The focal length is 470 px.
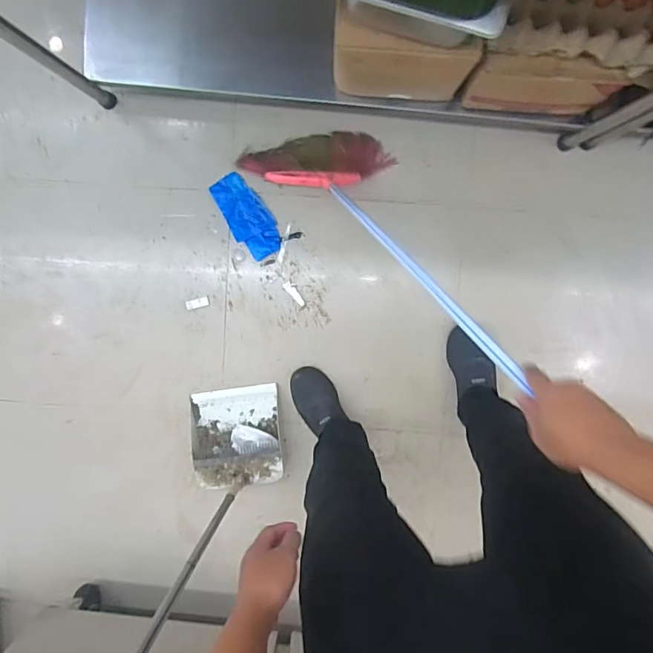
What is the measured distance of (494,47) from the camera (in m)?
0.794

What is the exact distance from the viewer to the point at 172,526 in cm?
123.2

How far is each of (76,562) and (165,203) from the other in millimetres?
970

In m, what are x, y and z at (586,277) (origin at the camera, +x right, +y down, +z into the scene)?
(0.613, -0.116, 1.105)

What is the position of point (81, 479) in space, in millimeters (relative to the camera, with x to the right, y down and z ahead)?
(-646, 405, 1238)

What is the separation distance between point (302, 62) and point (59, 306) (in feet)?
2.738

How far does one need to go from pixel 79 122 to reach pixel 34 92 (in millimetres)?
110

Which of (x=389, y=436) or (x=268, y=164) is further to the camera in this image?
(x=389, y=436)

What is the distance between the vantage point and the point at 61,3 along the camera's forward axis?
3.986ft

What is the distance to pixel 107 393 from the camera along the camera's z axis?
121.2 cm

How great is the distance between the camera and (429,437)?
1.193 m

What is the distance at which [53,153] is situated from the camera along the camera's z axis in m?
1.132

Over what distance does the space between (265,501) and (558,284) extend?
0.915m

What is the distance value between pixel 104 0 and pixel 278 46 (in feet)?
1.203

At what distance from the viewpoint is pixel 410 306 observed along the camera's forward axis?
1158mm

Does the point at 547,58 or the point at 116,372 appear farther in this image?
the point at 116,372

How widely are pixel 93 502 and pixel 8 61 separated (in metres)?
1.087

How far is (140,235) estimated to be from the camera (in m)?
1.168

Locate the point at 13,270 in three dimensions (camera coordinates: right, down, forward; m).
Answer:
(-0.770, -0.138, 1.154)

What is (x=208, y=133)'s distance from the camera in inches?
44.13
